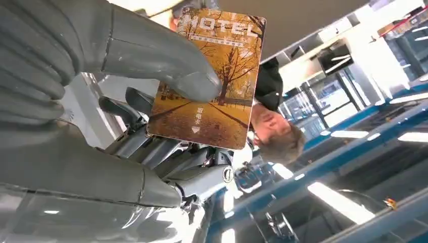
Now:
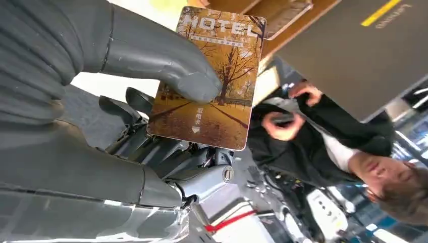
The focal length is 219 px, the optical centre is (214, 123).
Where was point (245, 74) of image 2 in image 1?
moved
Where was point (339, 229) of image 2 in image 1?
[245, 161]
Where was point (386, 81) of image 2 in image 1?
[283, 32]
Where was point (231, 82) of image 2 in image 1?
moved
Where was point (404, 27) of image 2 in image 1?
out of view
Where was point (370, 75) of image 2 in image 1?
[273, 24]
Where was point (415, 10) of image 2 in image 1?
out of view
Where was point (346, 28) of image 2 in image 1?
out of view
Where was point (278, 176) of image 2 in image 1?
hidden
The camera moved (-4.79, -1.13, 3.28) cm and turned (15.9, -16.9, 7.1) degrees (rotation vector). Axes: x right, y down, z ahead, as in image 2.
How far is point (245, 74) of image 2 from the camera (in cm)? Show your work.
Same point in image 1: it moved, so can't triangulate
Depth ≈ 12.3 cm
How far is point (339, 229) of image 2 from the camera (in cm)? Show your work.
Same point in image 1: (245, 161)
Lens distortion: small
Without the rotation = (245, 161) rotated by (-15.9, 16.9, -7.1) degrees = (333, 227)
Parallax in x = 333 - 339 = -6 px, too small to triangulate
Depth ≈ 172.9 cm
